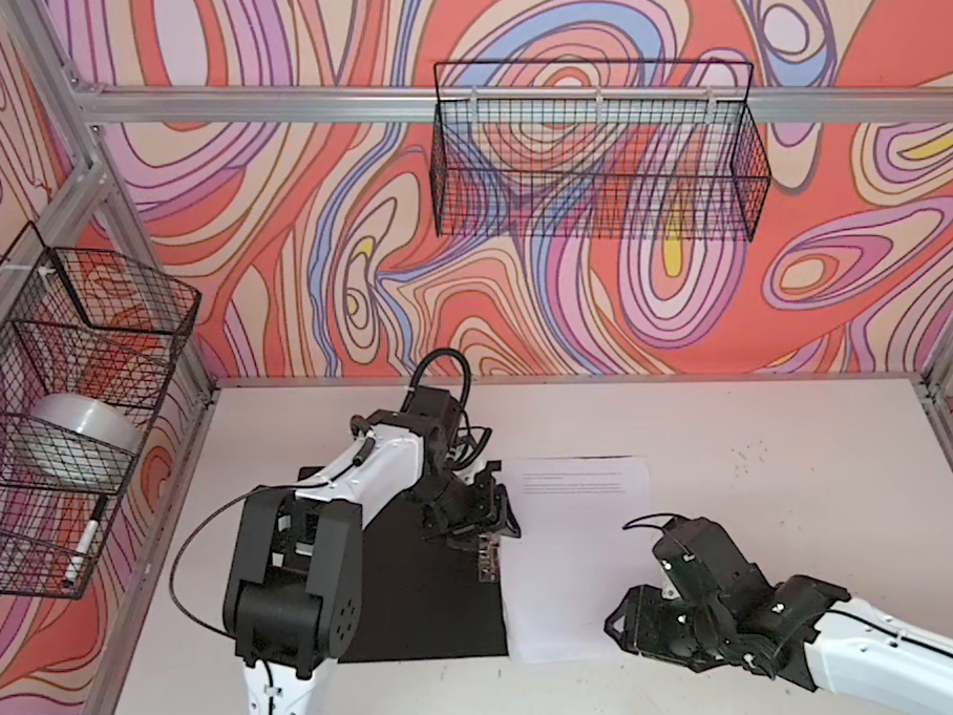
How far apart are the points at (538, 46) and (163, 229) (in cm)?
56.0
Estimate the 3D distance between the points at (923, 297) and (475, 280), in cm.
68.5
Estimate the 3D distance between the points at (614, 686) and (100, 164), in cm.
89.3
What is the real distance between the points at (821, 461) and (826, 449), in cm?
2.7
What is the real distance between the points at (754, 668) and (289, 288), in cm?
86.4
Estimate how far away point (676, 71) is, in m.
0.93
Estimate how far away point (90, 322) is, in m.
0.91
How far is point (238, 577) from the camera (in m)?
0.61
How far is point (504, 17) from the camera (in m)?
0.88
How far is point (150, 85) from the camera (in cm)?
90.8
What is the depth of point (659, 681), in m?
0.92
